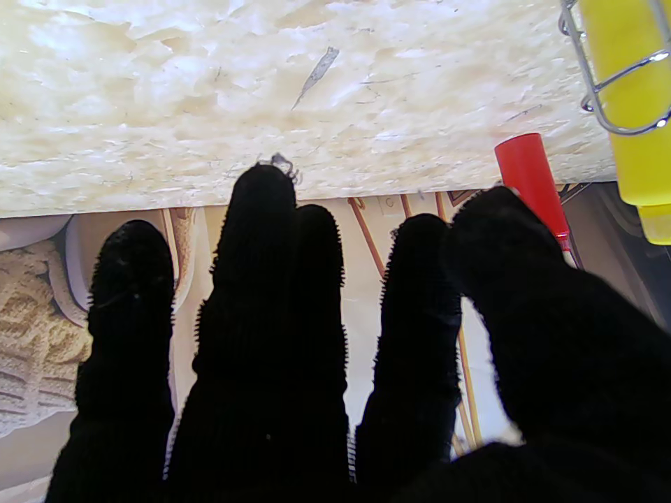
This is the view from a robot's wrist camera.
Question: Could you estimate how much farther the surface at 558,52 is from the camera than the surface at 499,316? In cm, please. Round it. Say it as you would aloud.
Answer: Twenty centimetres

Question: Judging from the image, how far is the surface at 661,19 from the surface at 499,316? In cm, please. Round it. Say it as you would aloud.
Answer: Fourteen centimetres

Question: The surface at 661,19 is how far from the camera? In cm, please. Round it. Say it as you would aloud.
Answer: Thirteen centimetres

Question: The surface at 113,212 — depth? In cm, please. Round it. Say it as you would aloud.
Answer: Forty centimetres

Question: Depth difference? the surface at 314,115 vs. the surface at 523,257. In cm, please. Round it. Say it as you would aloud.
Answer: Twenty-one centimetres

Question: does the surface at 650,142 sit further than 40 centimetres away from the lens
Answer: Nope

Question: Distance, the surface at 314,115 to the surface at 523,257? In cm, please. Round it. Say it as you would aloud.
Answer: Twenty-four centimetres

